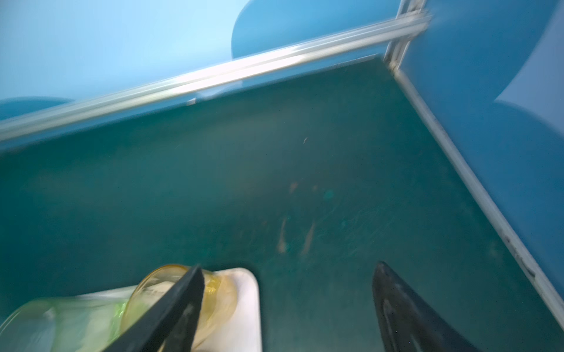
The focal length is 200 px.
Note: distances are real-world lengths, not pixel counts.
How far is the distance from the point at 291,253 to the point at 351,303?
0.111 m

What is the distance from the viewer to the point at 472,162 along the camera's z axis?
1.200ft

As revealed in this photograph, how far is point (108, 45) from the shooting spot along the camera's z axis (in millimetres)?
416

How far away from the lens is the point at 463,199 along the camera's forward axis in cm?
33.8

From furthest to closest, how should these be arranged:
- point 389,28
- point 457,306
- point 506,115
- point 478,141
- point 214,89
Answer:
point 214,89, point 389,28, point 478,141, point 506,115, point 457,306

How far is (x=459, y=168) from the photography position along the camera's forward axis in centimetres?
36.4

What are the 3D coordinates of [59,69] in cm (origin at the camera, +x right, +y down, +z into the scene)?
(-49.9, -18.9, 43.8)

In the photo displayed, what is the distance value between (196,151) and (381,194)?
40.8cm

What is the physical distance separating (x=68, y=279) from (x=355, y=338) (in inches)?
20.24

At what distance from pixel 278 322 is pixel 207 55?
0.520 metres

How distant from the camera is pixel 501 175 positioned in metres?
0.325

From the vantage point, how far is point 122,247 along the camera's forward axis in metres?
0.388

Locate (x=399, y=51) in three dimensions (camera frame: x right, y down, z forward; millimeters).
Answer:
(297, -264, 510)

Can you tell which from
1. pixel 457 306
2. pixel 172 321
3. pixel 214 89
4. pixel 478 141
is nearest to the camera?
pixel 172 321

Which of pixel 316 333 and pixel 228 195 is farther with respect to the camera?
pixel 228 195

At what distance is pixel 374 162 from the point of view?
392 mm

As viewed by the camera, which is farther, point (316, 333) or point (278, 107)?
point (278, 107)

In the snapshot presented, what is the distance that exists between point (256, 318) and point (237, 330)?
1.28 inches

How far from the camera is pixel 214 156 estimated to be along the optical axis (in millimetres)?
457

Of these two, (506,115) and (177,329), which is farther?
(506,115)

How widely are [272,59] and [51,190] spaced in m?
0.610

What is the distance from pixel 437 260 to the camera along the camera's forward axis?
30.4 cm

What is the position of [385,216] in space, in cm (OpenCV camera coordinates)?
(17.7, 9.0, 34.4)
